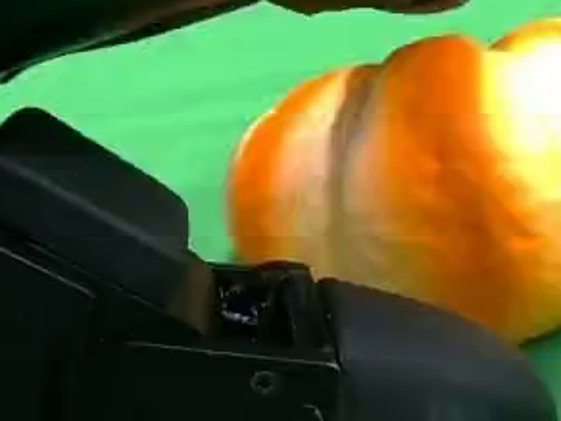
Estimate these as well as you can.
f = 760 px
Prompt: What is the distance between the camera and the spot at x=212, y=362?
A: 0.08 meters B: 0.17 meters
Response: A

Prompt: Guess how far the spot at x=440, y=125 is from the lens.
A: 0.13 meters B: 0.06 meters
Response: A

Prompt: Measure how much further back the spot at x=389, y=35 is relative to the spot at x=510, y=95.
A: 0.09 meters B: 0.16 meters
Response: B

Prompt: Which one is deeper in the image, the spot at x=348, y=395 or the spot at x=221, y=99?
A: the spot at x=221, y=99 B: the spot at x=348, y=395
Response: A

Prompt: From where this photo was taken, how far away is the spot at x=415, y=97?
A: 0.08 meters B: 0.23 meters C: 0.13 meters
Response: C

